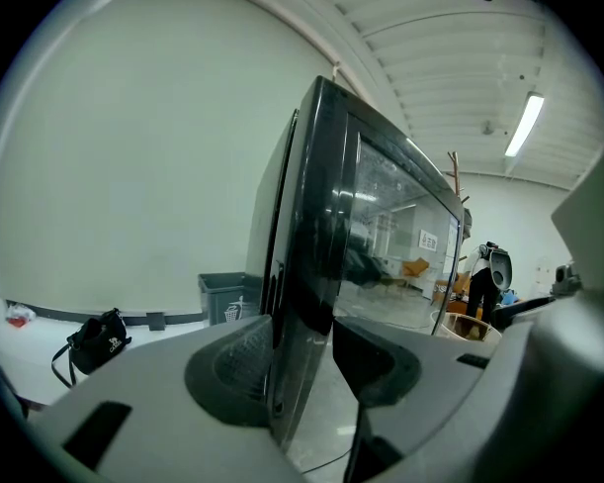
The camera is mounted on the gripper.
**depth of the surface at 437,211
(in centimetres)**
14.1

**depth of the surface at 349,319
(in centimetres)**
9.0

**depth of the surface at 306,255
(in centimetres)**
9.2

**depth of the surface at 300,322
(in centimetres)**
9.4

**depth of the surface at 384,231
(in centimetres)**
11.7

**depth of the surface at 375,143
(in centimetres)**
10.3

